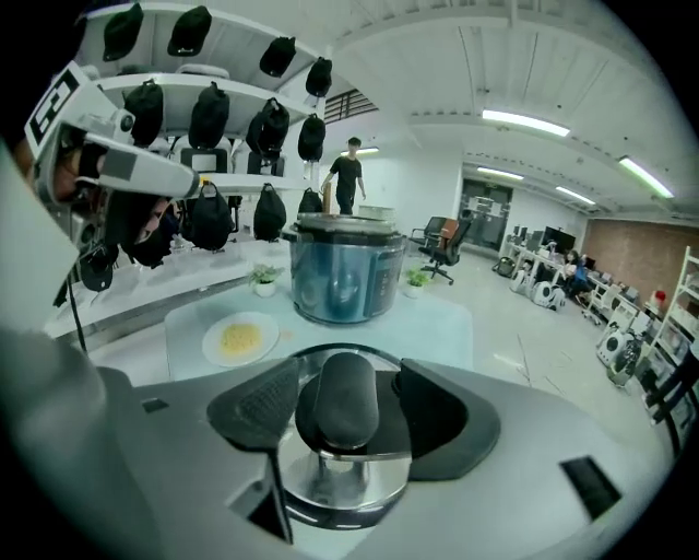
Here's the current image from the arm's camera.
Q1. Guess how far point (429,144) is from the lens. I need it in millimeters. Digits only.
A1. 3249

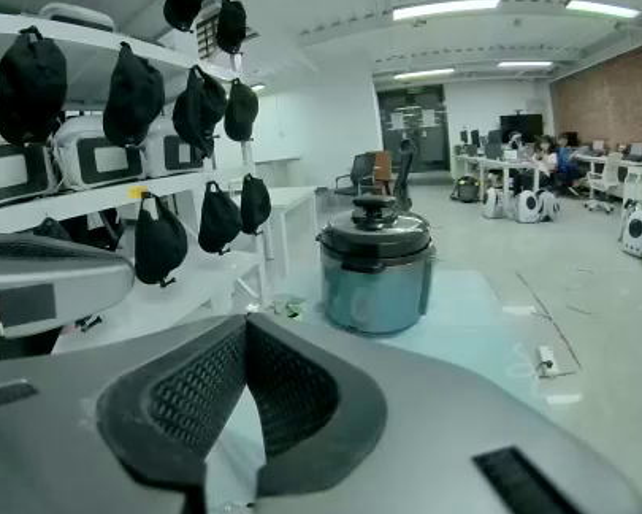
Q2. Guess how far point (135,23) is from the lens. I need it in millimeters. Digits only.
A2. 558

